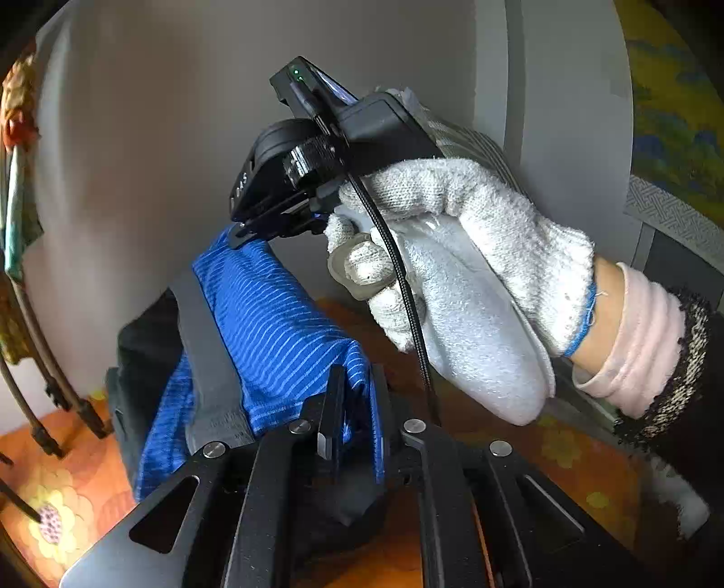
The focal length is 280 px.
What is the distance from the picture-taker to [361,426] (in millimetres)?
93

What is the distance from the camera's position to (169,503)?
0.039m
